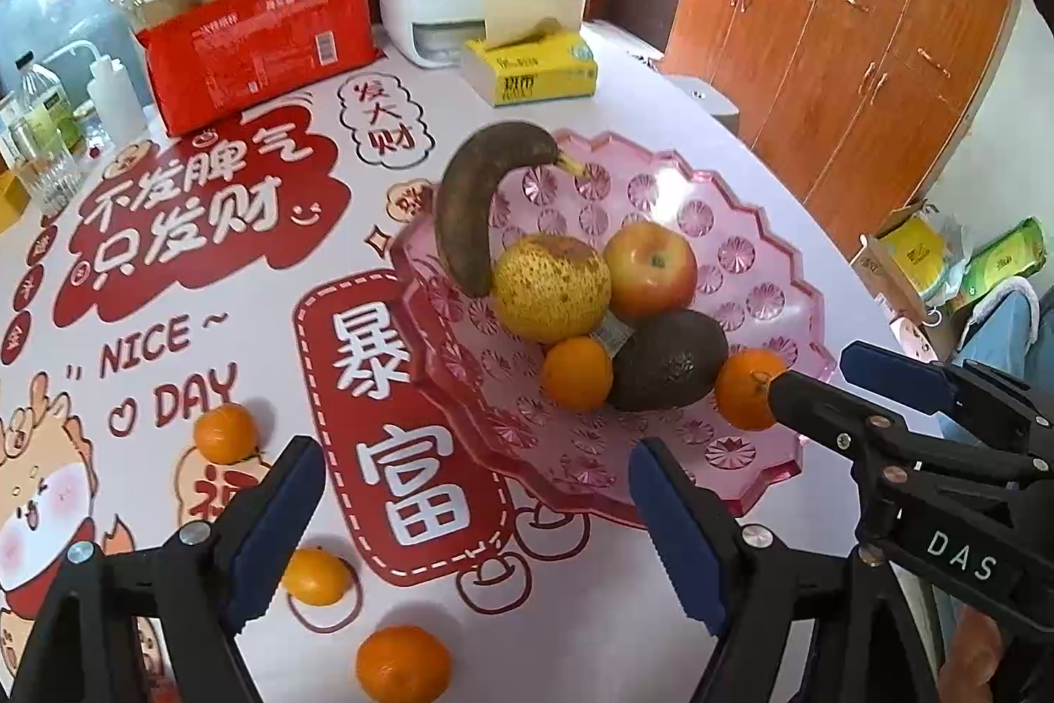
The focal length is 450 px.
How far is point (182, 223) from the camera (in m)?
0.347
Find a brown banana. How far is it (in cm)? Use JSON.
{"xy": [467, 211], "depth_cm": 24.6}
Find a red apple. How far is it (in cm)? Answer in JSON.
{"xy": [652, 269], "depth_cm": 26.0}
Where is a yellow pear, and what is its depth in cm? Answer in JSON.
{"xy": [550, 287], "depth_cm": 23.7}
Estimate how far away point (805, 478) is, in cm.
23.7
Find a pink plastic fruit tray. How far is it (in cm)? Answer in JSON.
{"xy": [764, 269], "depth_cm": 26.9}
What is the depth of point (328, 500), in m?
0.231
